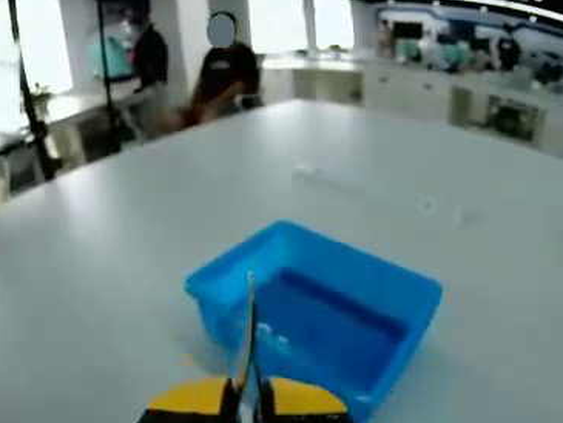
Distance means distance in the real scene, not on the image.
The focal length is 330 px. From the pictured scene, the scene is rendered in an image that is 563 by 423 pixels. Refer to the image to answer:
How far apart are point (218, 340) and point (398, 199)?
337 mm

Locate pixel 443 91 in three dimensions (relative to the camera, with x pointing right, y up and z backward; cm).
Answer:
(121.8, 87.3, -207.4)

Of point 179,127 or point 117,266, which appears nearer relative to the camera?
point 117,266

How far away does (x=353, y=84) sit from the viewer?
3.348m

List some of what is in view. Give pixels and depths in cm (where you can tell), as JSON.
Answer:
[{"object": "tweezers", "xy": [250, 314]}, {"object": "blue container", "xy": [327, 309], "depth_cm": 28.3}]

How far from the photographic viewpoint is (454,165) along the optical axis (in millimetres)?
583

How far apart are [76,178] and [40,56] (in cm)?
364.5

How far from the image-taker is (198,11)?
2.990m

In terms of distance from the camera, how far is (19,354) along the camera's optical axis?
0.212m

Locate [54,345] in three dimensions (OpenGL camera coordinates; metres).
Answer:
(-0.209, -0.127, -0.231)

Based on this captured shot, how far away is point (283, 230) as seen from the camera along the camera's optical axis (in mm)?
316

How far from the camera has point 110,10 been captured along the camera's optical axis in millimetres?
1426

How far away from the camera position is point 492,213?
421mm

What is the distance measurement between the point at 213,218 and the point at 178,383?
253 millimetres

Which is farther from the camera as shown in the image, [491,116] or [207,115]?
[491,116]

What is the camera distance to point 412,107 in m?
2.279

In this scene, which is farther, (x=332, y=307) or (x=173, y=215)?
(x=173, y=215)

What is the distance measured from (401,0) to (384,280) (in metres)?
5.970
